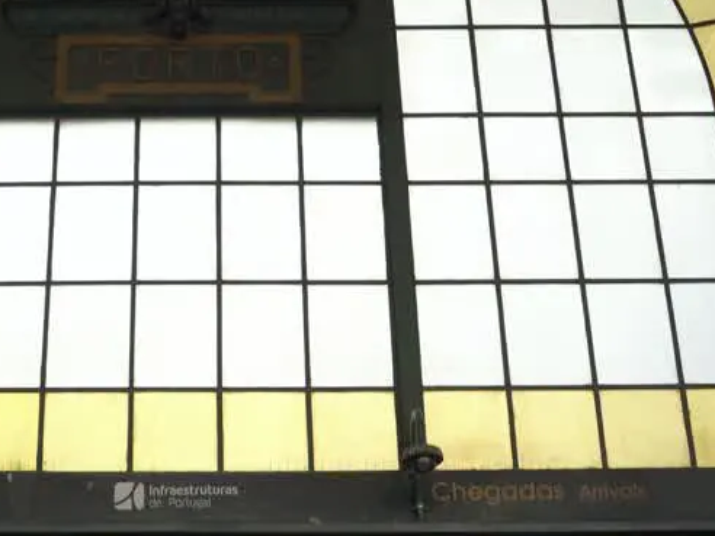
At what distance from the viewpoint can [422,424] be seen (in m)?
7.34

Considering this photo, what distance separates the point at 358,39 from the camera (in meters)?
8.69

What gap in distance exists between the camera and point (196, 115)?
839cm

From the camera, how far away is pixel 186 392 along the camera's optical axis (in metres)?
7.55

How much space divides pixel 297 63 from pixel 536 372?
2.25 metres

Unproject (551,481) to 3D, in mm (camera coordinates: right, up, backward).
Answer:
(947, -1054, -7445)

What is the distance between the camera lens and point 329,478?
7313mm

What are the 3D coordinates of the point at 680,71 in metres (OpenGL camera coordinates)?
(1.83, 1.12, -8.86)

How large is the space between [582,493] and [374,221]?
1.85 metres

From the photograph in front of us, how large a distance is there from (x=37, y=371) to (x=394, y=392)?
1.84 m

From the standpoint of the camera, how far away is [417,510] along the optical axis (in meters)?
7.22

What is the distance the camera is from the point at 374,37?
871 centimetres

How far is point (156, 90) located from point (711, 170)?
3114 millimetres

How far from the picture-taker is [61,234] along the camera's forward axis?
794 centimetres

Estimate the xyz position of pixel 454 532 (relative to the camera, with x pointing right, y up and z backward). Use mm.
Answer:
(453, -1250, -7075)

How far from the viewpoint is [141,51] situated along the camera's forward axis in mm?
8503

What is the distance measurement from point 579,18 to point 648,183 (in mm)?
1152

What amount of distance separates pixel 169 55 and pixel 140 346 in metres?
1.83
